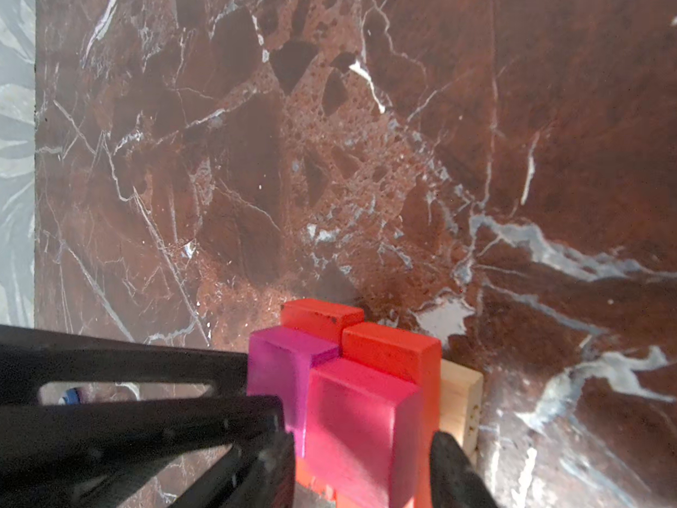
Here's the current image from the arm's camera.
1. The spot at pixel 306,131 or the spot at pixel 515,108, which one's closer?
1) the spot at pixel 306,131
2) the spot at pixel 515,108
2)
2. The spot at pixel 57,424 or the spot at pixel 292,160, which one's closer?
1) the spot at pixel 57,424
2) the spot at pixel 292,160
1)
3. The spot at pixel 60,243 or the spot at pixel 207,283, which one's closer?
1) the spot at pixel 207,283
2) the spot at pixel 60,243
1)
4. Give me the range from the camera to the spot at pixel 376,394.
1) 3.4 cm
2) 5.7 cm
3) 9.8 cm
3)
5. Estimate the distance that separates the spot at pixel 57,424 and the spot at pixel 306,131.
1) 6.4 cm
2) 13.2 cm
2)
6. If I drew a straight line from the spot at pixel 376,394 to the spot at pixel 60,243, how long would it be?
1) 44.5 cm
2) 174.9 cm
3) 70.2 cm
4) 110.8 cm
1)
